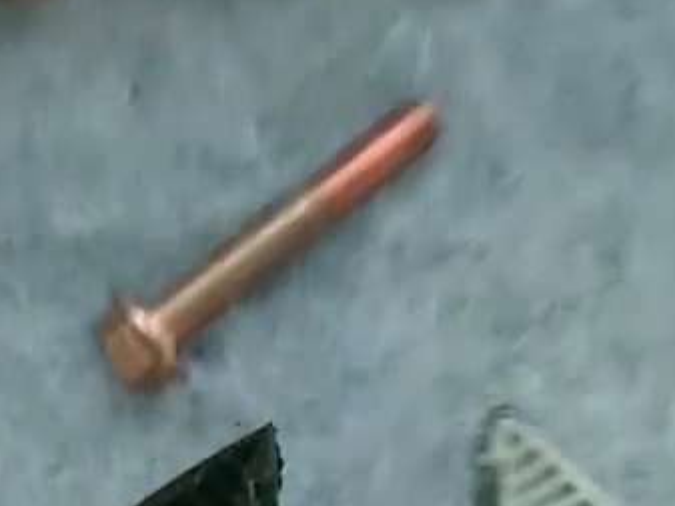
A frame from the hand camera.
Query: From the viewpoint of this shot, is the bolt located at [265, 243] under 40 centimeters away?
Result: yes
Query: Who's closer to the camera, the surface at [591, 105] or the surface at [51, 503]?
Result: surface at [51, 503]
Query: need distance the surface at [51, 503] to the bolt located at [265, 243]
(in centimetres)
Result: 6.3
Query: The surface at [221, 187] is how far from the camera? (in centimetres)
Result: 17.3
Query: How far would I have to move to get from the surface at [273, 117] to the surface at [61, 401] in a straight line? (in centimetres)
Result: 6.7
